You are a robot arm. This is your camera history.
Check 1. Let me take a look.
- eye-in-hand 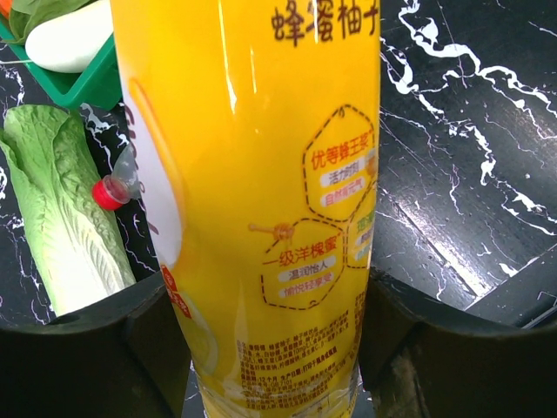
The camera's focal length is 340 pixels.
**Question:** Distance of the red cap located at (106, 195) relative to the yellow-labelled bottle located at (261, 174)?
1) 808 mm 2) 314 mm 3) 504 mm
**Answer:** 2

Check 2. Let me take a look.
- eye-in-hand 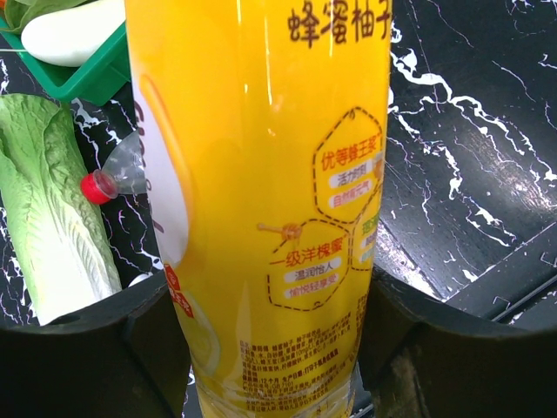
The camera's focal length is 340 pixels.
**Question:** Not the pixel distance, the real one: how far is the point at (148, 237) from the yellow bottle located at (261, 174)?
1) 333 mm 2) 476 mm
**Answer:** 1

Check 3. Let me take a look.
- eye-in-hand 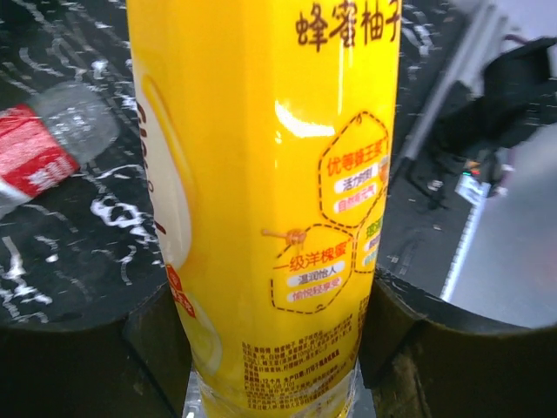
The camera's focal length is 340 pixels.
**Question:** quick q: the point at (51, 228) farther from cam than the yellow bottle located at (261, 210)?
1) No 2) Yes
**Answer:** 2

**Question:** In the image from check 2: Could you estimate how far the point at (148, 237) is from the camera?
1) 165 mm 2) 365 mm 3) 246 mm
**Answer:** 2

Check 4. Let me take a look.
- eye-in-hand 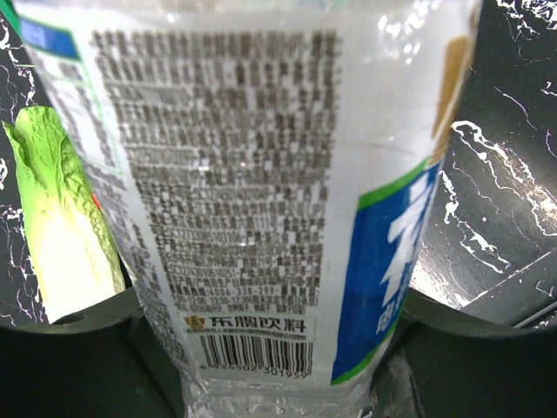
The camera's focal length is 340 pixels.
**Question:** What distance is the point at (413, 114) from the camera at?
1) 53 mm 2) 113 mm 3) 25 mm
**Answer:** 1

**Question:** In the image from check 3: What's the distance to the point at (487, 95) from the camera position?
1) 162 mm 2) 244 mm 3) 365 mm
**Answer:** 3

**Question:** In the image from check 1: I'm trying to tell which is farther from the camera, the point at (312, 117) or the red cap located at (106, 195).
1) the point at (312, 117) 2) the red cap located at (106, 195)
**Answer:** 2

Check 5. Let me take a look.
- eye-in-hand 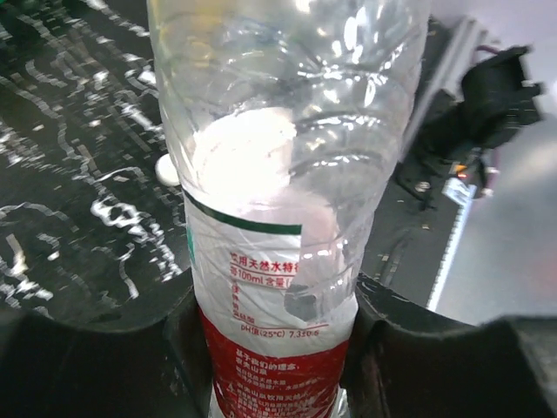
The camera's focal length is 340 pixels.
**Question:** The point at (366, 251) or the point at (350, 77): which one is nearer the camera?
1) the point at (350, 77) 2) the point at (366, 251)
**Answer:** 1

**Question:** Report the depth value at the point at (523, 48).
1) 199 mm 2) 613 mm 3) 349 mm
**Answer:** 3

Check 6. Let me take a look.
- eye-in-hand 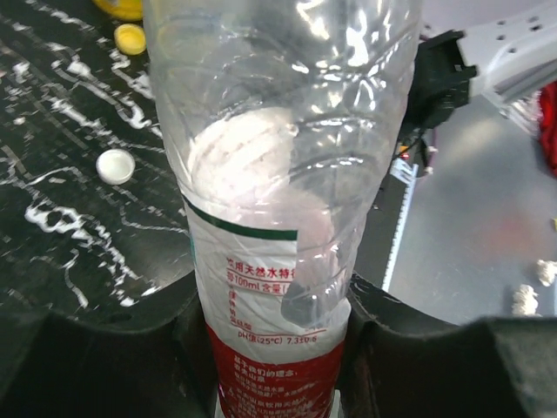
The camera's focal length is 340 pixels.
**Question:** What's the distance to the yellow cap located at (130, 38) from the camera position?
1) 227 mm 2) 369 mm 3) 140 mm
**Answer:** 2

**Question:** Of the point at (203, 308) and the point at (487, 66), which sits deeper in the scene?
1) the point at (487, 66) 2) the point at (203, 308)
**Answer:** 1

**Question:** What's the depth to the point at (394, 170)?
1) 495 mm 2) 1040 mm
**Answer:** 1

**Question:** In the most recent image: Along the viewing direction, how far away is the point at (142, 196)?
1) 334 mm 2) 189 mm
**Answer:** 1

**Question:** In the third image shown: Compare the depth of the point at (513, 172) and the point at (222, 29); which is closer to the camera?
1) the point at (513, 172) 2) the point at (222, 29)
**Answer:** 2

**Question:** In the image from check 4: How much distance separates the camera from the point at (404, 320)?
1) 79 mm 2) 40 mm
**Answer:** 1

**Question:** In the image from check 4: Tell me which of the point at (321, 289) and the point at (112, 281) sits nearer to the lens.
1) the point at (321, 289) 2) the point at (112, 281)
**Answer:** 1

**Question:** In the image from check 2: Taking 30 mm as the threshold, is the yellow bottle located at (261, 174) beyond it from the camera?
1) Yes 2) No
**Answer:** 1

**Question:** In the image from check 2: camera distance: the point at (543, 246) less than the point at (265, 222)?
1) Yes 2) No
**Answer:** 2

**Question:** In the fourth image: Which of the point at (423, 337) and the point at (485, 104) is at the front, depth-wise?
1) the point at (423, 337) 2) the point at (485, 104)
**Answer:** 1

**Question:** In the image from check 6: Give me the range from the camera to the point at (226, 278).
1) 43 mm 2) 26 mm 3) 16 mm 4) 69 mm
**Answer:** 4

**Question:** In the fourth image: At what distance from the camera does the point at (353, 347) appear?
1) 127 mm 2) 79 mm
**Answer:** 2

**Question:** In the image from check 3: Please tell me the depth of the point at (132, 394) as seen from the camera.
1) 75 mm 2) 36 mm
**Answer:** 1

